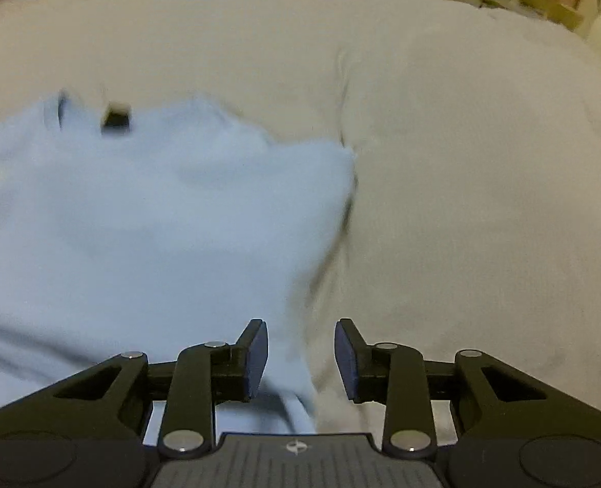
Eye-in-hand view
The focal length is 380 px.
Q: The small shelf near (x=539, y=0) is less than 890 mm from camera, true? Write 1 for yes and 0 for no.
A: 0
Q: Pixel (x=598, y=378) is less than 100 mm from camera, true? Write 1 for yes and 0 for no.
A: 0
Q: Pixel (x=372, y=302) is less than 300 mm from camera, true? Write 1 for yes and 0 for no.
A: 1
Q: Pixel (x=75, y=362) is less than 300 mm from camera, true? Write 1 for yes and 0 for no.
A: 1
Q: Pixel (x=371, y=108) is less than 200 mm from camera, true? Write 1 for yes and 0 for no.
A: 0
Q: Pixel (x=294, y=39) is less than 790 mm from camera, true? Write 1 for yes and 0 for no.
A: 1
